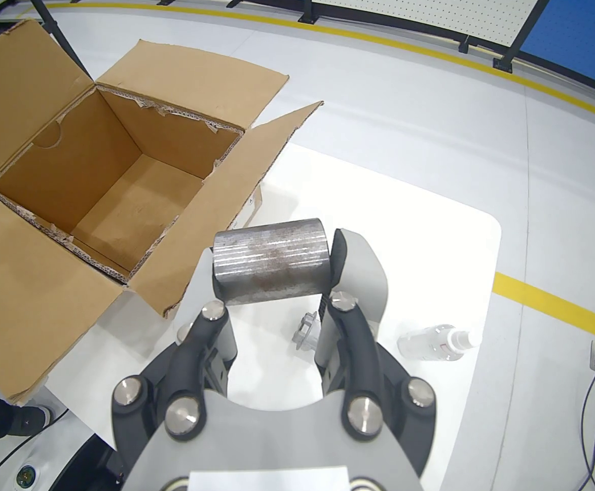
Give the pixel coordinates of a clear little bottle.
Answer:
(437,343)

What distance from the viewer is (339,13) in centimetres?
176.1

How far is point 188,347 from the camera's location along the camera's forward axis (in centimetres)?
7.2

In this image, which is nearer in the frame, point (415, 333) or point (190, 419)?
point (190, 419)

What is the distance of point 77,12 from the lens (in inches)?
80.58

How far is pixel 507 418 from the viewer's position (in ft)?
2.655

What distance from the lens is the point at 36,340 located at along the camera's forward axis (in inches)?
7.69

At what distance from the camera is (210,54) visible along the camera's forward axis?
1.208 feet

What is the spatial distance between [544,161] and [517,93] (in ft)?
1.923

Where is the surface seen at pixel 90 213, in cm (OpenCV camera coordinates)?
(-39.8, -5.8, 43.7)

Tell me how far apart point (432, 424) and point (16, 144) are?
1.786 feet

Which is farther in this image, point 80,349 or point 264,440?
point 80,349

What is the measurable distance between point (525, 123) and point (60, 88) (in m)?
2.138

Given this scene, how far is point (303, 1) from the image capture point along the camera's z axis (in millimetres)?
1767

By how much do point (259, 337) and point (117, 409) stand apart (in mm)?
313

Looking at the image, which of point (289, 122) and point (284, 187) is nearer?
point (289, 122)

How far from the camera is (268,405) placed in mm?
329

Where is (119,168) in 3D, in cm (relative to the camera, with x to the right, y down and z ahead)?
(-36.2, -15.1, 46.2)
